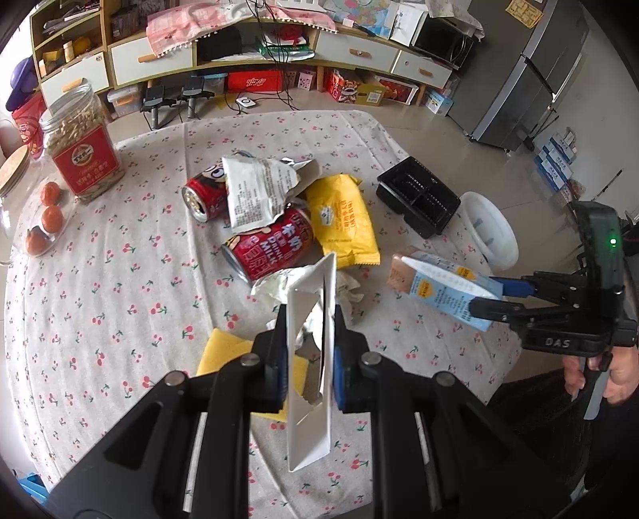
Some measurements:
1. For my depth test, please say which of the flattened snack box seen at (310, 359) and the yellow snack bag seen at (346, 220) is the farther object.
The yellow snack bag
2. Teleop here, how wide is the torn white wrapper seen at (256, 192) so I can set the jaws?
Around 7.1 centimeters
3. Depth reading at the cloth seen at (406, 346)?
Around 24.4 centimeters
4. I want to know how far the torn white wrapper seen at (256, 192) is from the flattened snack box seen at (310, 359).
Around 17.2 centimeters
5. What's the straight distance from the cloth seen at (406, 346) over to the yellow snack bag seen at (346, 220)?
Around 15.7 centimeters
